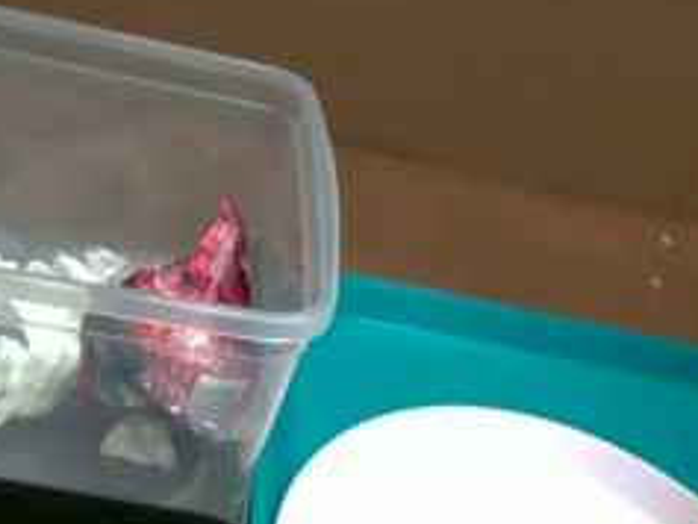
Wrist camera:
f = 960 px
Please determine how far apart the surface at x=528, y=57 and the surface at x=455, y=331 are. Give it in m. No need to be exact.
About 0.23 m
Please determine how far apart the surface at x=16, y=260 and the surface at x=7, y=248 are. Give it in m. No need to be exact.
About 0.01 m
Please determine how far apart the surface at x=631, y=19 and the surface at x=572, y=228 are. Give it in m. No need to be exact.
About 0.13 m
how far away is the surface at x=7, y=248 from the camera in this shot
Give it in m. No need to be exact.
About 0.41 m
